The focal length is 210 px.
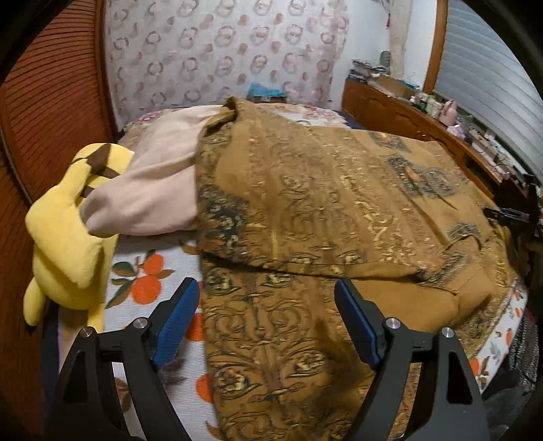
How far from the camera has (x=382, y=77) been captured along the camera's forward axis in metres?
1.30

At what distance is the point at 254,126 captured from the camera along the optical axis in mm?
190

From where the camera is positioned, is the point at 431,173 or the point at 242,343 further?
the point at 431,173

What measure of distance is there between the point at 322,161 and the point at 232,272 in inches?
5.73

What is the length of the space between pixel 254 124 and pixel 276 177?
0.07 metres

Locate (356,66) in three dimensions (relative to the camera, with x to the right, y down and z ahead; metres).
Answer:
(0.910, -1.622, 1.499)

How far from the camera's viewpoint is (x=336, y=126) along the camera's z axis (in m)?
1.08

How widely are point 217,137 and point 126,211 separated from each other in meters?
0.10

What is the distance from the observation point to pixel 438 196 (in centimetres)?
23.2

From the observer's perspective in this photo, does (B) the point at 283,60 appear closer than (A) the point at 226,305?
No

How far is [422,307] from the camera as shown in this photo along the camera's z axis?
123mm

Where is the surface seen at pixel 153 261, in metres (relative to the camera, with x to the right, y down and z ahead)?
(-0.089, 0.027, 0.147)

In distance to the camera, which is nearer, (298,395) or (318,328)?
(298,395)

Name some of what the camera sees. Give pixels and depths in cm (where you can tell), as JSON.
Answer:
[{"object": "yellow plush toy", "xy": [68, 237]}, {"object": "beige garment", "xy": [156, 183], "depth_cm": 15.6}]

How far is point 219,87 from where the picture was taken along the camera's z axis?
156.7 centimetres

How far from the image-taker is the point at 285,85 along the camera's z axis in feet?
5.50

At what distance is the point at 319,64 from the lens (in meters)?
1.53

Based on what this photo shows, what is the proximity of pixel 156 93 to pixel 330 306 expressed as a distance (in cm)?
208.5
